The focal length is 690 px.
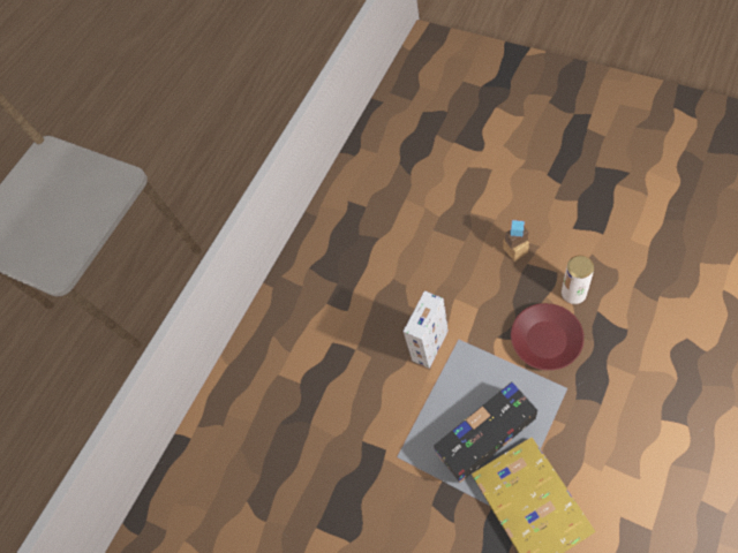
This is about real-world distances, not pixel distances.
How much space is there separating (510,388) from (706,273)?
1.708 feet

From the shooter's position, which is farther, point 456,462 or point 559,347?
point 559,347

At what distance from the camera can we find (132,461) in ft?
4.541

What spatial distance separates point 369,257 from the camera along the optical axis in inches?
63.40

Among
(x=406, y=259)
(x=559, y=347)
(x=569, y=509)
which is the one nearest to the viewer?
(x=569, y=509)

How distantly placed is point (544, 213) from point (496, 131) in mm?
266

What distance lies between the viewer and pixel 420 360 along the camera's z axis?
1.443m

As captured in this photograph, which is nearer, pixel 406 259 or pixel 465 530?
pixel 465 530

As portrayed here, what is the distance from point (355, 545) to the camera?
4.370 feet

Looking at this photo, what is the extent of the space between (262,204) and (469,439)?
66.0cm

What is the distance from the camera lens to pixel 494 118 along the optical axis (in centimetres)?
173.3

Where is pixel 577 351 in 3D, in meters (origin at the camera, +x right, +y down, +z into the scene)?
(0.432, 0.157, 1.407)

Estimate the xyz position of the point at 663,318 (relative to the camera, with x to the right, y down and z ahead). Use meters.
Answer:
(0.626, 0.089, 1.430)

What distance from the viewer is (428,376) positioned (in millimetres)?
1459

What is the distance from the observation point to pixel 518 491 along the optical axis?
1.303m

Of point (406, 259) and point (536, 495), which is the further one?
point (406, 259)

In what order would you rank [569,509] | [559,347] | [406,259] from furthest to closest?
1. [406,259]
2. [559,347]
3. [569,509]

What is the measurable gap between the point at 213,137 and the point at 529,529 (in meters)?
1.952

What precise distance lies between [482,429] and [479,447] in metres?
0.036

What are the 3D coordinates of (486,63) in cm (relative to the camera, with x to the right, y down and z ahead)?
(31.2, -56.6, 181.6)

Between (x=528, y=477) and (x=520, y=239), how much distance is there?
0.501m

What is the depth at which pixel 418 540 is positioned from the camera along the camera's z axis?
131.7cm

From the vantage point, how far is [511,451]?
133.8 cm
